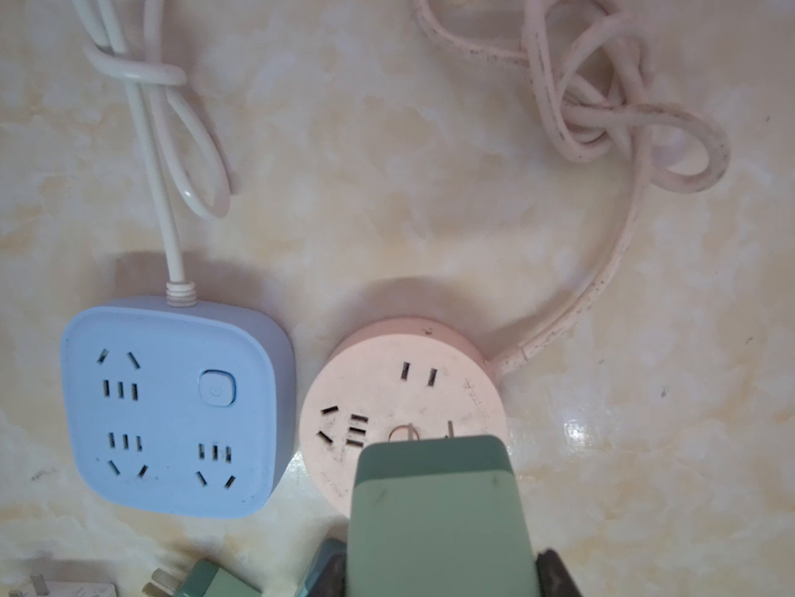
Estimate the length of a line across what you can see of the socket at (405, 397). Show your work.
Actual span ~ 9.5 cm
Edges: (301, 448), (484, 359)
Apparent span = sqrt((484 - 301)**2 + (448 - 359)**2) = 203 px
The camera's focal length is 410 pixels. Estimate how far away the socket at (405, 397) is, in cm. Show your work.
Depth = focal length * actual span / apparent span = 410 * 9.5 / 203 = 19.2 cm
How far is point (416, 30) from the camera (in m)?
0.177
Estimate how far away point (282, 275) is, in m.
0.204
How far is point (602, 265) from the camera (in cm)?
19.3
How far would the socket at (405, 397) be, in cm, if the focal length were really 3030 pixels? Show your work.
Depth = focal length * actual span / apparent span = 3030 * 9.5 / 203 = 141.8 cm
